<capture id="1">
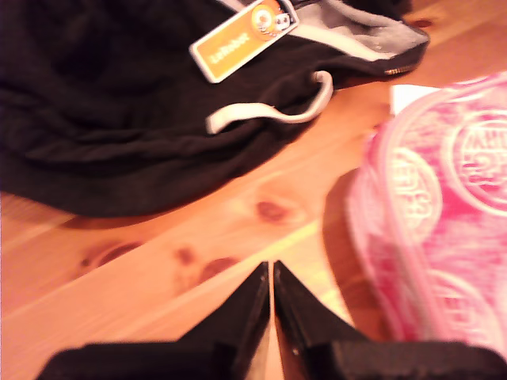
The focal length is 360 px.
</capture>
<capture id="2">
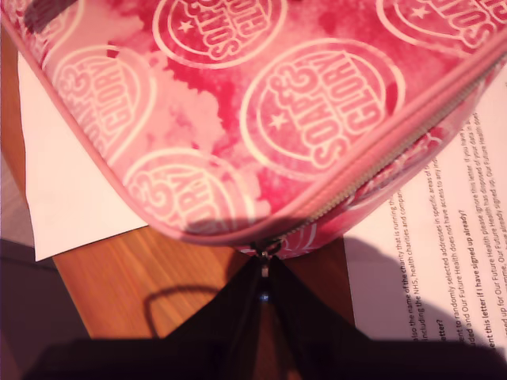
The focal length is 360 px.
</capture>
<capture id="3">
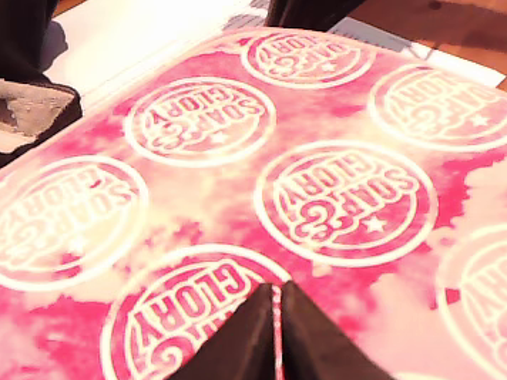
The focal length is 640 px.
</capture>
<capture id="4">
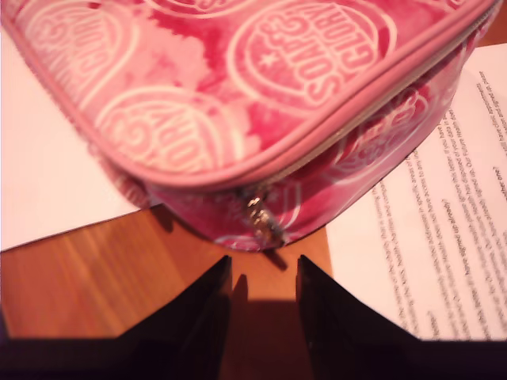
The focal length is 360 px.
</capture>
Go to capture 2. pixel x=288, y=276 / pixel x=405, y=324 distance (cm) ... 9.5
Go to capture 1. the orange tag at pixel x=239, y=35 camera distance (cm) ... 30.9
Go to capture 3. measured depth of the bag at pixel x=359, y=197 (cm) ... 19.8
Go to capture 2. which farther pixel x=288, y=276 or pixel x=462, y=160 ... pixel x=462, y=160
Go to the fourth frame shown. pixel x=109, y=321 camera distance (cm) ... 18.2
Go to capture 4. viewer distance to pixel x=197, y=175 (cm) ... 9.7
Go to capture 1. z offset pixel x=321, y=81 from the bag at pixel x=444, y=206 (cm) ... 13.5
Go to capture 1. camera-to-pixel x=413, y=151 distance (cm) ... 16.7
